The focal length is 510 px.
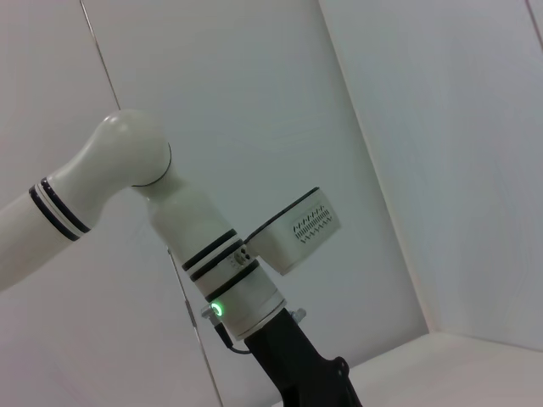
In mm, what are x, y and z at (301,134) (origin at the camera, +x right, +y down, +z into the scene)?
(42, -122, 891)

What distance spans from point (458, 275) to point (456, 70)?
314 millimetres

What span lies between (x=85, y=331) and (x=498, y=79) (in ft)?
2.219

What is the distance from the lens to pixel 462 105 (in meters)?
0.680

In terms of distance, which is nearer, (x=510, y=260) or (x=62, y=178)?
(x=62, y=178)

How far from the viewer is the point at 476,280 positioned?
2.505ft

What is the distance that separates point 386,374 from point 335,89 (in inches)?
19.00

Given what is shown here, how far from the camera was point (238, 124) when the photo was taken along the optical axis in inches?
34.05

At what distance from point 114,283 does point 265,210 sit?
0.266m

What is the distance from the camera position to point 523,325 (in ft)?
2.293

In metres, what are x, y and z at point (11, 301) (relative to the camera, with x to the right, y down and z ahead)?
(-0.391, 0.142, 0.763)

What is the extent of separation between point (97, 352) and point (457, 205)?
585mm

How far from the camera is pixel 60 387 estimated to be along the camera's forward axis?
2.556 feet

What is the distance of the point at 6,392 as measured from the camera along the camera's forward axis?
76.1 centimetres

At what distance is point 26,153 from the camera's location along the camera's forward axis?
0.779 metres

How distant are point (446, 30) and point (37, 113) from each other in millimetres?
599

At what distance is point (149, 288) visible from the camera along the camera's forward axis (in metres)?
0.817

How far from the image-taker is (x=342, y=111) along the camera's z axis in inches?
35.89

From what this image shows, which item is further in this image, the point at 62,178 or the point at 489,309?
the point at 489,309

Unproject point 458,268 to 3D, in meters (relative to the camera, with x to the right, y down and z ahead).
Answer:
(0.277, 0.097, 0.791)
